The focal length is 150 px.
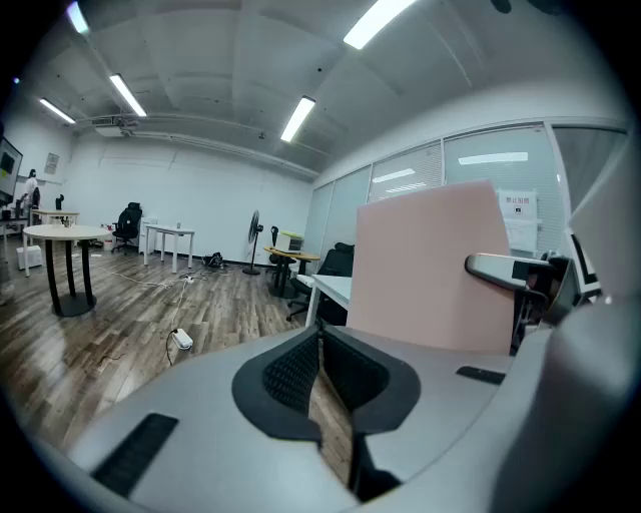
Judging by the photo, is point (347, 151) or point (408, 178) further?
point (347, 151)

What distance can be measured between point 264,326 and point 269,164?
3.446 meters

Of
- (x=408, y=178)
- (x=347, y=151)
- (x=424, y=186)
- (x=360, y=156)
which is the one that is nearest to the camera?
(x=424, y=186)

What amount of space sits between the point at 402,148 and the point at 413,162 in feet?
0.931

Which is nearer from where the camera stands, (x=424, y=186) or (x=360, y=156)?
(x=424, y=186)

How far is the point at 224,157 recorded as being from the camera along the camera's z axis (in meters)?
2.743

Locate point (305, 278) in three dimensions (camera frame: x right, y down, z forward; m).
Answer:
(-0.168, 0.278, 1.774)

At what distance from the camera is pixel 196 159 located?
2.482m

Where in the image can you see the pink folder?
[433,266]

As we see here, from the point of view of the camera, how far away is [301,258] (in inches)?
82.37

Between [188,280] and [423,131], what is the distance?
3.884m

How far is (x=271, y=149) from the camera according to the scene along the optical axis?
3019mm

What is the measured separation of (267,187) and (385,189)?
2.671 m

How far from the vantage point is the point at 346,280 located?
3.781 feet

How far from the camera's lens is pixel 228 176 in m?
2.876

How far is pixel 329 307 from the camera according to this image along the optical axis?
1.232m

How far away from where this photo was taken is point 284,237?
2.015 meters

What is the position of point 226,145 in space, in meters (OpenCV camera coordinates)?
(-1.986, -2.327, 2.504)
